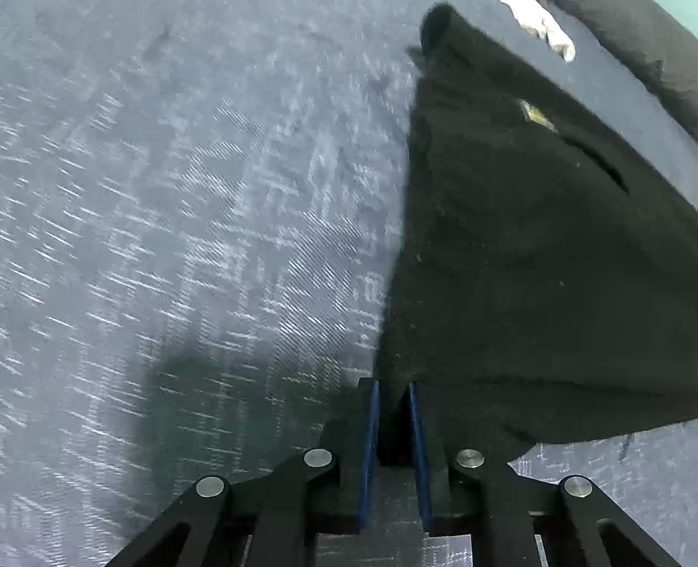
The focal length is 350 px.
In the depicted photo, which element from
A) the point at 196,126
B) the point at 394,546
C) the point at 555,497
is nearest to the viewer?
the point at 555,497

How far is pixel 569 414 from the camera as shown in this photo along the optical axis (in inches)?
5.41

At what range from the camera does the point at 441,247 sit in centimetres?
14.8

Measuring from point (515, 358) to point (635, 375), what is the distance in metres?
0.095

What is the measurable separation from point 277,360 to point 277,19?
0.207 metres

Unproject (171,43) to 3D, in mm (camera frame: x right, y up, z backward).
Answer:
(-103, 132, -146)

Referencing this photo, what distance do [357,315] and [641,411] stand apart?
7.16 inches

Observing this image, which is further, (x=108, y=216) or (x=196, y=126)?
(x=196, y=126)

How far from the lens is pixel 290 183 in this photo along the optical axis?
14.4 centimetres

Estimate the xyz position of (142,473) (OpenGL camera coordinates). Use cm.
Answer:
(-7.3, -6.3, -9.3)

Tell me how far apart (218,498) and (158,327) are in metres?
0.069

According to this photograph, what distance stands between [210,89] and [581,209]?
21.1 centimetres

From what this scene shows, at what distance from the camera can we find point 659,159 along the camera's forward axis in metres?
0.391

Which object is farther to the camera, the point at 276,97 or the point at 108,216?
the point at 276,97

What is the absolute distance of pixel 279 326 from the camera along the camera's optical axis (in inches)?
5.00

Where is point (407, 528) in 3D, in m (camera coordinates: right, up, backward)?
(0.020, -0.097, -0.115)

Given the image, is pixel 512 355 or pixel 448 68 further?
pixel 448 68

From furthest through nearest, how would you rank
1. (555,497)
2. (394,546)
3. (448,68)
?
(448,68)
(394,546)
(555,497)

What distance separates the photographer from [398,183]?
164 millimetres

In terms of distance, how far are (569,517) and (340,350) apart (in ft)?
0.317

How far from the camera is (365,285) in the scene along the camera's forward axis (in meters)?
0.143

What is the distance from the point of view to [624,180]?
20.6 centimetres

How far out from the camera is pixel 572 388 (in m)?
0.141
